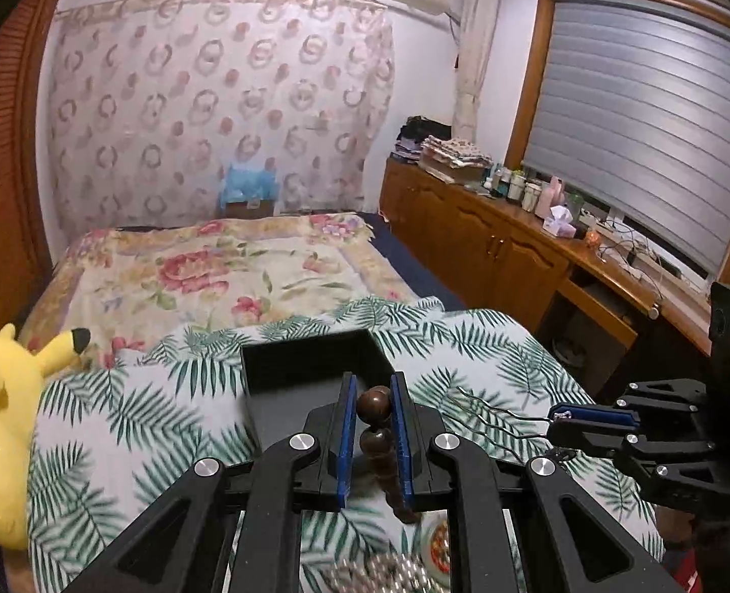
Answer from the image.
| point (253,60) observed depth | 1.39 m |
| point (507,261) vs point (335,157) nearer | point (507,261) |
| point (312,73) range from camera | 1.58 m |
